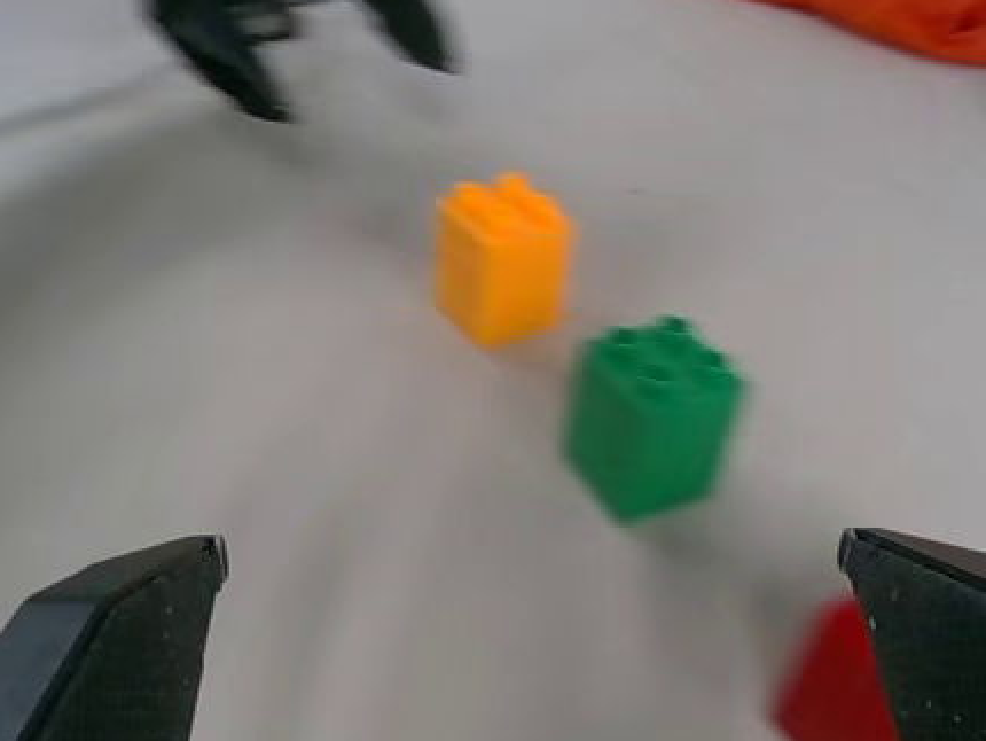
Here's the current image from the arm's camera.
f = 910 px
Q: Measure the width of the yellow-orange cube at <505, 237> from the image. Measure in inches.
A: 1.7 in
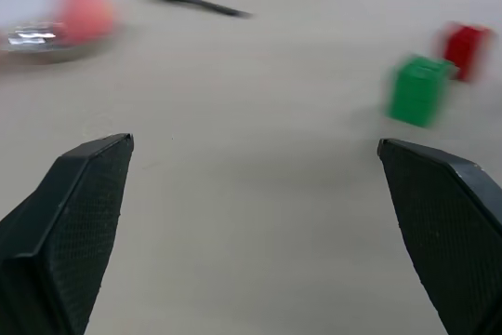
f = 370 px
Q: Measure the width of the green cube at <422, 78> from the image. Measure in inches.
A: 1.4 in
